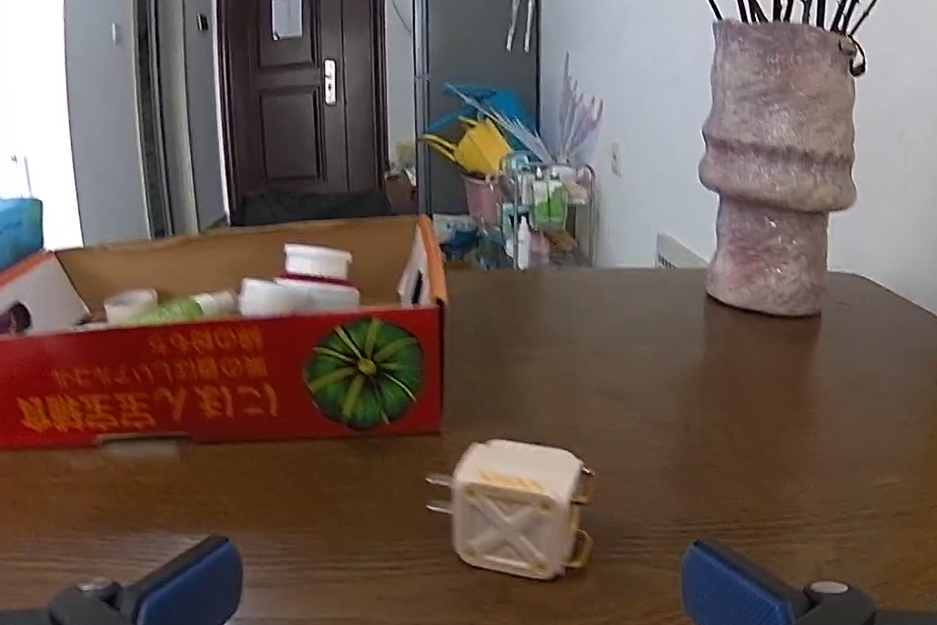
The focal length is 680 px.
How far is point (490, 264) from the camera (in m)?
2.447
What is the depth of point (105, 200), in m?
2.724
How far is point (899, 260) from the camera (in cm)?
67.6
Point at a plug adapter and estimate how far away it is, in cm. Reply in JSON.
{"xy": [514, 522], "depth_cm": 24.0}
